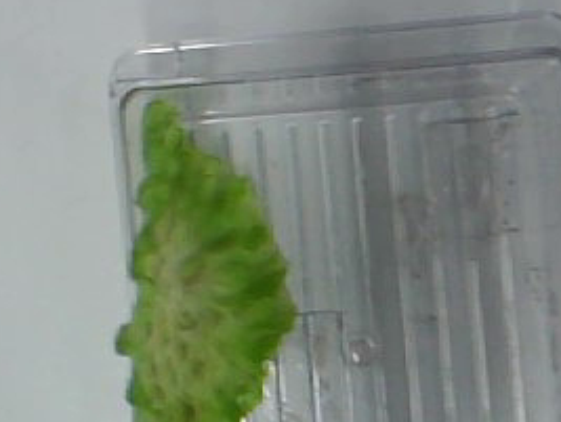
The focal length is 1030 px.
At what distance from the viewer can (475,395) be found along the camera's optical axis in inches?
13.30

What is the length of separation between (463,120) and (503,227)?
0.122ft

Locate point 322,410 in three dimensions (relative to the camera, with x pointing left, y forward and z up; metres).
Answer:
(-0.014, 0.338, -0.065)

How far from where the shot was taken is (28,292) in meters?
0.340

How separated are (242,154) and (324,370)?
7.6 cm

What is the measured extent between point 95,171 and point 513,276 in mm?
141

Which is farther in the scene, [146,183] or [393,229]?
[393,229]

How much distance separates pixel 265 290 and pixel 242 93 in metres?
0.065

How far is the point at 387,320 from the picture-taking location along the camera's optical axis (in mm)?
339

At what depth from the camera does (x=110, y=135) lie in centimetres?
34.1

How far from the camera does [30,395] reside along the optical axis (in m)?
0.339

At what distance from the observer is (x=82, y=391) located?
1.113ft

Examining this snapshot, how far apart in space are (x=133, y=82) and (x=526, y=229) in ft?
0.450

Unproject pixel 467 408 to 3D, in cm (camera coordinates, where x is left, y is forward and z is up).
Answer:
(-6.1, 33.8, -6.4)

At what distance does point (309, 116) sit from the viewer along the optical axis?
0.340 m

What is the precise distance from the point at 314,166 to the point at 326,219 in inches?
0.70

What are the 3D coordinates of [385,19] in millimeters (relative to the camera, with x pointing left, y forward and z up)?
(-34, 341, 63)

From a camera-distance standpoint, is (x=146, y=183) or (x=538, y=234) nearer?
(x=146, y=183)

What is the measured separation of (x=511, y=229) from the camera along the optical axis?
0.339 m

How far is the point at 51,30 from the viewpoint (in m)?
0.342
